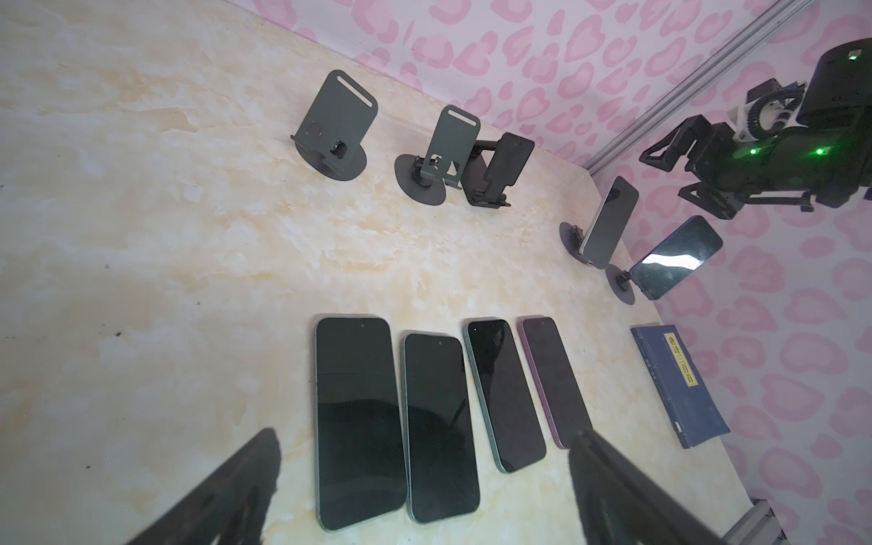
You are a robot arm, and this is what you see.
**Determine whether the phone stand seen at x=343, y=110 is within 44cm of the end-effector fingertips. (yes/no)**
yes

**fingertips to the black folding stand seen at x=504, y=167, forward component along the tool axis only?**
roughly 40.3cm

**I'm aiming for the black folding stand seen at x=504, y=167: left or right from here?**
right

